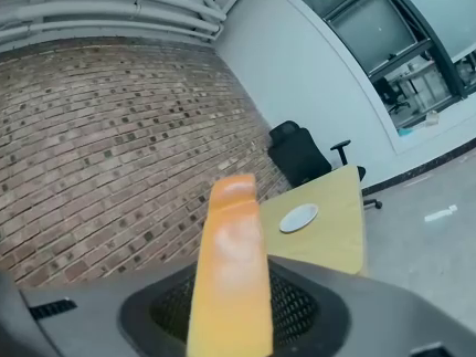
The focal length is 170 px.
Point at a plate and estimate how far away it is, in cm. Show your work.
Position in the image: (303, 216)
Endpoints: (280, 227), (317, 208)
Apparent size = sqrt((317 - 280)^2 + (227 - 208)^2) = 42 px
True size ≈ 15.0 cm
Distance from the camera = focal length * true size / apparent size = 170 * 15.0 / 42 = 60.7 cm
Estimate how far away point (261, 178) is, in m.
1.479
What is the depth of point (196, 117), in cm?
125.3
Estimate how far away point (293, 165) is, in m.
1.646
